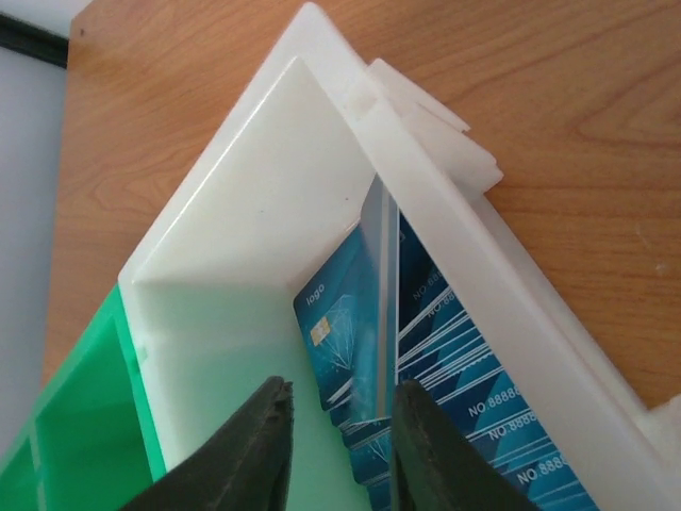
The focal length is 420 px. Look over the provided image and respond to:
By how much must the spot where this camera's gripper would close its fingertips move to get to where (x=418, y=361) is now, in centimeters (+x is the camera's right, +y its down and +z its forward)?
(2.5, 0.4, 4.6)

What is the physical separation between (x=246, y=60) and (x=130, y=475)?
241mm

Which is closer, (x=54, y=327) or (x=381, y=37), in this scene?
(x=381, y=37)

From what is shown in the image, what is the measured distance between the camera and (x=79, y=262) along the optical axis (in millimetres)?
409

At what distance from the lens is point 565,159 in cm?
13.3

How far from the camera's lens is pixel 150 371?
0.455 ft

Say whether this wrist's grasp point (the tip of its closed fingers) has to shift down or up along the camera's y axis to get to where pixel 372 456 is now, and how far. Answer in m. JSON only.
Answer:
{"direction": "down", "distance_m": 0.041}

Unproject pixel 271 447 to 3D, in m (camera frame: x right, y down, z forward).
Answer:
(-0.012, 0.033, 0.071)

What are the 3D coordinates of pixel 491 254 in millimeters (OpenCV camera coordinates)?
(26, 0, 71)

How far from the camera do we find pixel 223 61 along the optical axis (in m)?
0.264

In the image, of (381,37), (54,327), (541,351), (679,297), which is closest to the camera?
(541,351)

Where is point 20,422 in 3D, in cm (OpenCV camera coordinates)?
(-38.8, 20.5, 50.0)

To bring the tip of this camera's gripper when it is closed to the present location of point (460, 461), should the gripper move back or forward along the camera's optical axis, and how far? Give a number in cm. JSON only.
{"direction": "back", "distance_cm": 3.8}

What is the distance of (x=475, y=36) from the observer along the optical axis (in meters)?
0.155

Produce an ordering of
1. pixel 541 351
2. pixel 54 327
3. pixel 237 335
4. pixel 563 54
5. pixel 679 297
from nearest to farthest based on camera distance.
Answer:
pixel 541 351
pixel 679 297
pixel 563 54
pixel 237 335
pixel 54 327

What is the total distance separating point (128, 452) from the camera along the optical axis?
0.221 meters

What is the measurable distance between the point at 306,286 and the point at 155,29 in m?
0.274

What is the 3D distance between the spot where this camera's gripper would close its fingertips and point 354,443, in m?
0.072

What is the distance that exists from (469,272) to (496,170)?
83 mm

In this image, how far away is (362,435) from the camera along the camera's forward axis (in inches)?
6.06

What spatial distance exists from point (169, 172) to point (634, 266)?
282 mm

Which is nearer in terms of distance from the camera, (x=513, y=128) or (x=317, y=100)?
(x=317, y=100)

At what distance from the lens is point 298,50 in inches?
4.06

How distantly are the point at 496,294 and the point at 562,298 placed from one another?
0.077 metres

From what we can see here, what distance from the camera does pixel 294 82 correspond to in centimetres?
11.0

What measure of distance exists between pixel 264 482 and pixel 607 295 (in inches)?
4.39

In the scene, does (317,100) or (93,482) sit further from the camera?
(93,482)
